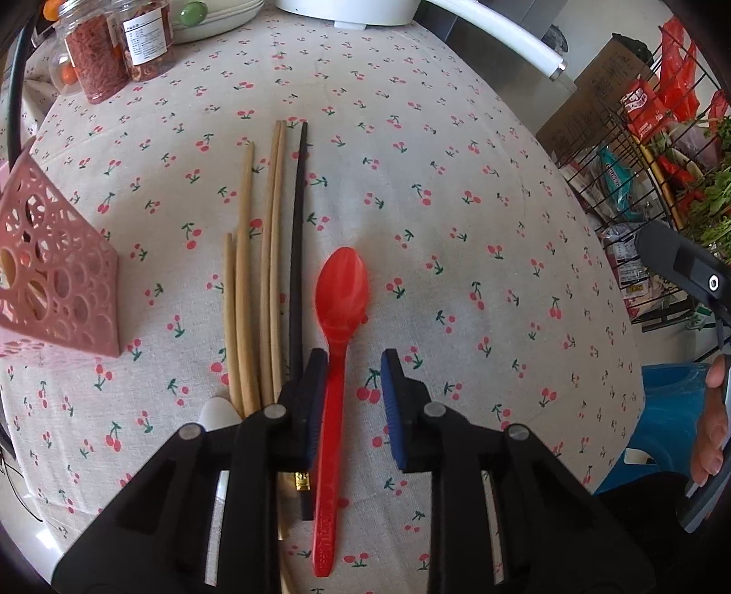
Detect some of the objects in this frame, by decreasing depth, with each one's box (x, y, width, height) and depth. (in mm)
- red plastic spoon: [313, 247, 57, 330], 137 mm
- wooden chopstick: [223, 233, 25, 185], 135 mm
- black chopstick: [289, 122, 25, 399], 133 mm
- wooden chopstick: [235, 142, 26, 273], 116 mm

